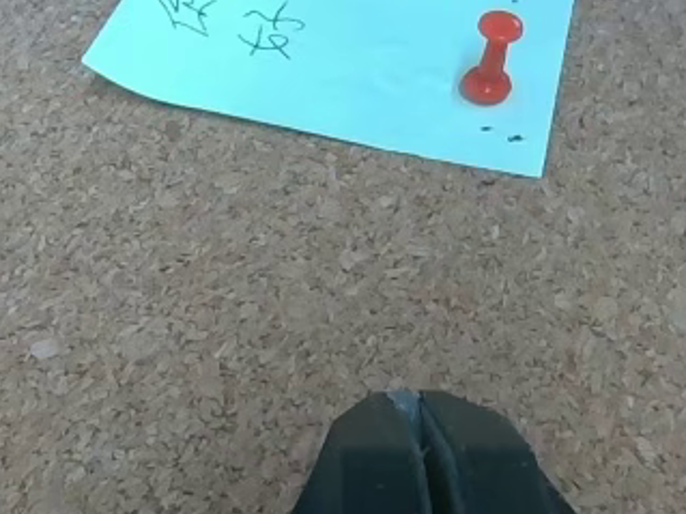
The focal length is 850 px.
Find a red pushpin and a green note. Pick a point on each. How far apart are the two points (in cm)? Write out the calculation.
Red pushpin: at (489, 52), depth ≈ 13.2 cm
Green note: at (334, 39), depth ≈ 14.9 cm
Gap across the image ≈ 2.5 cm
Depth gap = 14.9 - 13.2 = 1.7 cm
Total distance = √(gap across the image² + depth gap²) = √(2.5² + 1.7²) = 3.0 cm
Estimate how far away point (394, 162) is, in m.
0.13
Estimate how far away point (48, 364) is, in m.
0.11
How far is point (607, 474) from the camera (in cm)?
10.3
